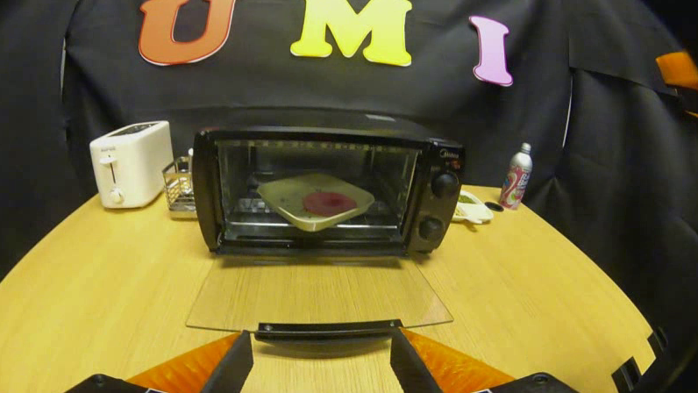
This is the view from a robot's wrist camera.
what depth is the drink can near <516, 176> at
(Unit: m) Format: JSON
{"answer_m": 0.565}

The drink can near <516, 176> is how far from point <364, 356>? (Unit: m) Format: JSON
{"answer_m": 0.556}

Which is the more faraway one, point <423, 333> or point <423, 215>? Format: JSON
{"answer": "point <423, 215>"}

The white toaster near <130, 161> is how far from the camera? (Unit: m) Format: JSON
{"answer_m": 0.365}

